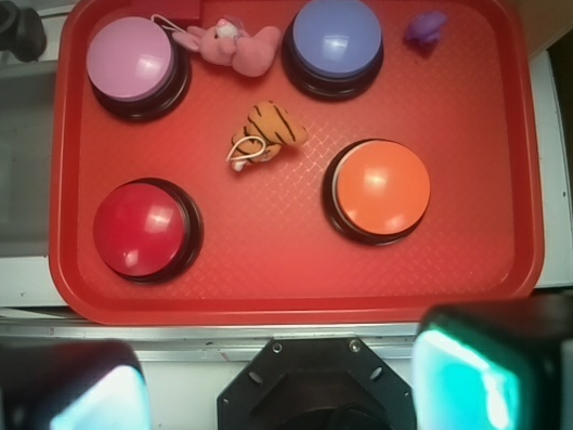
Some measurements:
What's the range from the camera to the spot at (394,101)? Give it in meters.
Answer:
about 0.314 m
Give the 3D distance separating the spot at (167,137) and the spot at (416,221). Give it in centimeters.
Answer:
about 21.9 cm
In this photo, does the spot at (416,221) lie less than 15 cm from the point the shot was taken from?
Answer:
no
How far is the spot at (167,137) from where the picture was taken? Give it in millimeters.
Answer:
about 309 mm
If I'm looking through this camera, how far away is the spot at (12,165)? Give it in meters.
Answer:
about 0.309 m
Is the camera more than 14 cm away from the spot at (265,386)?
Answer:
yes
